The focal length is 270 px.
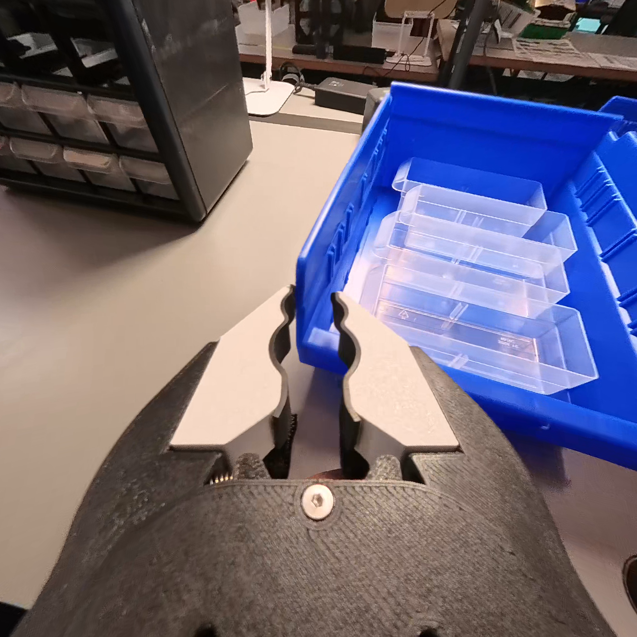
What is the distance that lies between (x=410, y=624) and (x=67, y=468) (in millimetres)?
211

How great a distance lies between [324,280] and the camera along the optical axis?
0.162 m

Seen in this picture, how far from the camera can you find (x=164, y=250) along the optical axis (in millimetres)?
269

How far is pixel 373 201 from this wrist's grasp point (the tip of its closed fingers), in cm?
19.5

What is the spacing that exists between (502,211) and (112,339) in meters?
0.370

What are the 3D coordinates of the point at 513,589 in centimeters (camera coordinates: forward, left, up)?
(4.1, -3.0, -4.2)

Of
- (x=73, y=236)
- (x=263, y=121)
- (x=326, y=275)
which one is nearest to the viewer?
(x=326, y=275)

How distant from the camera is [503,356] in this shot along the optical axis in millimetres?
186

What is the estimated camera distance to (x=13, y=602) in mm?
130

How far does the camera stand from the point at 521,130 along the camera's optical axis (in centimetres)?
26.6

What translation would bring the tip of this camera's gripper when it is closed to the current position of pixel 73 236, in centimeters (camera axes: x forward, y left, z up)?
(12.1, 25.0, 6.9)

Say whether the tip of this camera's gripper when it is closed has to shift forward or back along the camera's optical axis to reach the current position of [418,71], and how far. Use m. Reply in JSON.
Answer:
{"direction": "forward", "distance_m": 1.119}

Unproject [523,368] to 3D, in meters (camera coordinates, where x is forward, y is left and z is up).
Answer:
(0.184, -0.141, -0.034)

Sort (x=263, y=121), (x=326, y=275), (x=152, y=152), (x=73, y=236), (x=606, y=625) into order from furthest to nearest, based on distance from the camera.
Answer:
(x=263, y=121) → (x=73, y=236) → (x=152, y=152) → (x=326, y=275) → (x=606, y=625)

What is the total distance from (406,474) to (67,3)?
1.028ft

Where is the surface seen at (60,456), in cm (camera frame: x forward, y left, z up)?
(16.5, 15.9, -8.5)

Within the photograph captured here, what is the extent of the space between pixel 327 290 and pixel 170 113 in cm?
19.1

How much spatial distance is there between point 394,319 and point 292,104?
49.4cm

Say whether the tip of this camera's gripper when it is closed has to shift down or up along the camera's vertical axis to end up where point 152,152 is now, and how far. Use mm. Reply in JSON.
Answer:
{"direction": "up", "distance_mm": 135}

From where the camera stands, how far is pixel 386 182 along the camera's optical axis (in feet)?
1.098

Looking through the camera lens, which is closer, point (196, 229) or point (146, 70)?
point (146, 70)

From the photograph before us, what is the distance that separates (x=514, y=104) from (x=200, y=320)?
35.3 centimetres

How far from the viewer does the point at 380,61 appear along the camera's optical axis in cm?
132.5

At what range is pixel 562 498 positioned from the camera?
0.535 feet

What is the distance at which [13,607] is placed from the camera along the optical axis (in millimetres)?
129

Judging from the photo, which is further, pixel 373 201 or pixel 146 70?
pixel 373 201

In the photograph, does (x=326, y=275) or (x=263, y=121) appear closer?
(x=326, y=275)
